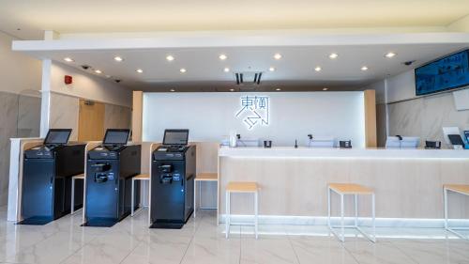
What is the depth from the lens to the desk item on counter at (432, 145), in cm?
410.9
